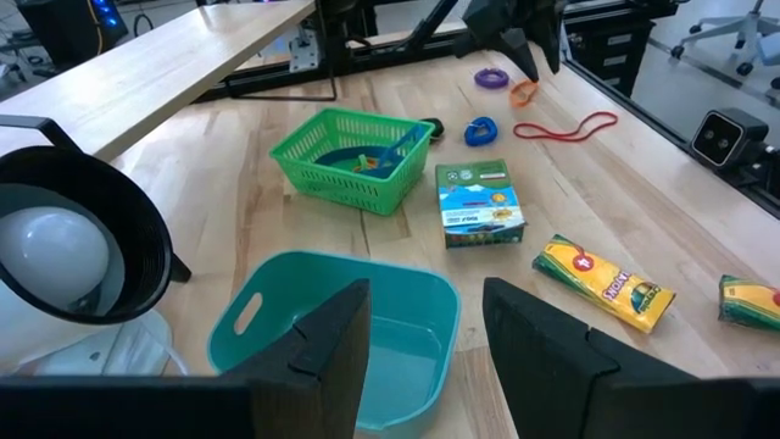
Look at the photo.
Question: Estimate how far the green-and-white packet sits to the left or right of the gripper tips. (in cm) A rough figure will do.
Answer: Right: 7cm

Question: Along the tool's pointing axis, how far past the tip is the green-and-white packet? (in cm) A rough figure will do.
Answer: 25cm

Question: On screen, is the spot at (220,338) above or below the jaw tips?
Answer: Below

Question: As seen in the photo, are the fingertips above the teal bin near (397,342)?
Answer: Yes

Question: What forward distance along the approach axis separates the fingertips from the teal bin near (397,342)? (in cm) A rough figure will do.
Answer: 15cm

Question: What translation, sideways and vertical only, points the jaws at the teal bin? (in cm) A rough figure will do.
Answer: Left: 1cm and down: 13cm

